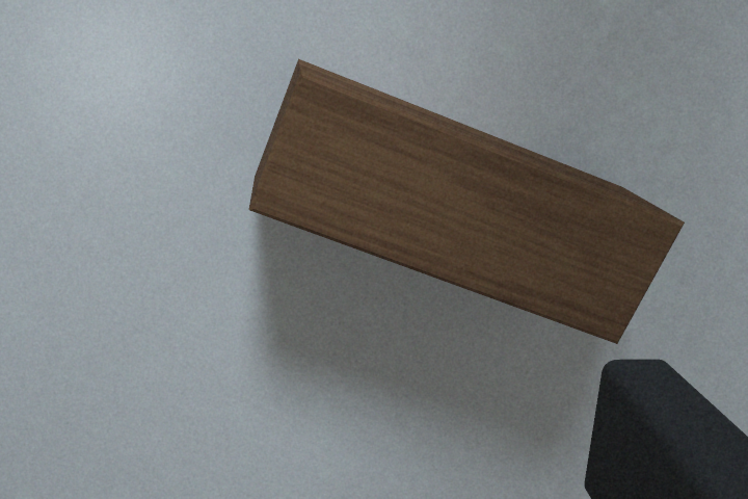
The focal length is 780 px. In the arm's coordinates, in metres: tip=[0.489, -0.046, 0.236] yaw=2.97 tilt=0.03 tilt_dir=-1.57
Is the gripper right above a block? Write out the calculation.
Block: pixel (459, 204)
Spot straight below the gripper: (253, 166)
Offset right in the image ≈ 0.058 m
Offset up in the image ≈ 0.000 m
Image right, in the arm's axes = (cos(yaw), sin(yaw)) = (cos(2.97), sin(2.97)) = (-0.985, 0.171)
Image up, in the arm's axes = (-sin(yaw), cos(yaw)) = (-0.171, -0.985)
Move = offset right × image right + offset up × image up = 0.058 × (-0.985, 0.171) + 0.000 × (-0.171, -0.985) = (-0.057, 0.010) m
Target = tip + move = (0.489, -0.046) + (-0.057, 0.010) = (0.432, -0.036) m
Distance to move = √((-0.057)² + 0.010²) = 0.058 m
Lined up (within 0.02 m)? 0.058 ≥ 0.02, so no
